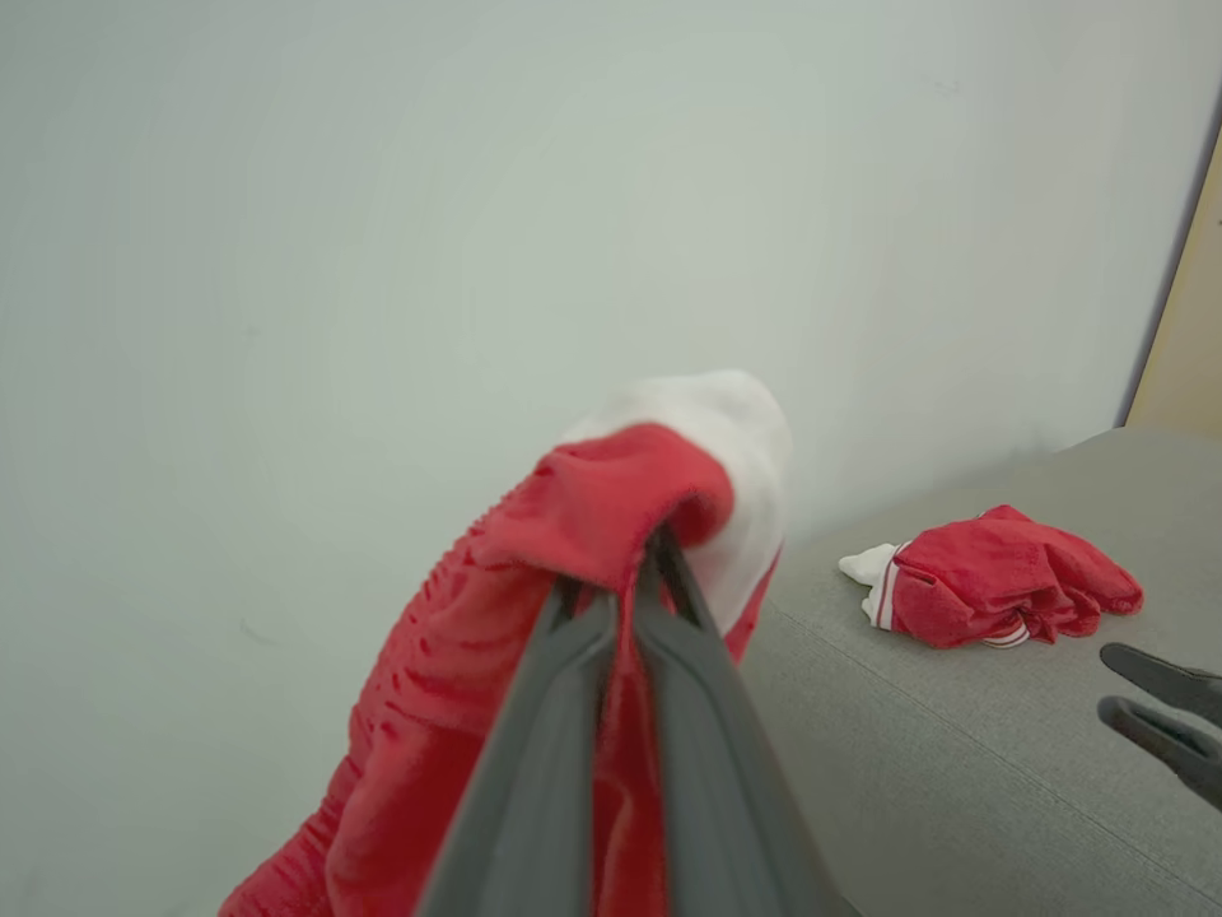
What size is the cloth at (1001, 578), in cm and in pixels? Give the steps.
True span ≈ 21.3 cm
Opposite edges: (863, 609), (1107, 556)
Apparent span = √((1107 - 863)² + (609 - 556)²) = 250 px
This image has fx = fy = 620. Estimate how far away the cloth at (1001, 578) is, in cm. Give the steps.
Distance from the camera = focal length × true span / apparent span = 620 × 21.3 / 250 = 52.8 cm
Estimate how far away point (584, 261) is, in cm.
55.8
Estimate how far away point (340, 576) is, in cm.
53.3
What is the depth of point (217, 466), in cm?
45.1
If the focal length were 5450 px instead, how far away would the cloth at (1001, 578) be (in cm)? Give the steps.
Distance from the camera = focal length × true span / apparent span = 5450 × 21.3 / 250 = 464.3 cm
